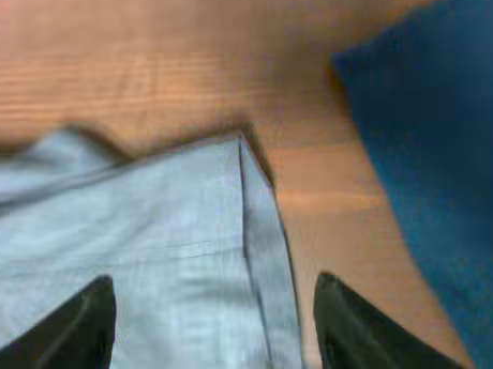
How far away does the grey cloth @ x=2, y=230 sit from the point where this was shot? Round it. Answer in a sentence.
Answer: In camera coordinates, the grey cloth has a depth of 10 inches.
does the gripper need to shift right to line up with the grey cloth
Answer: nope
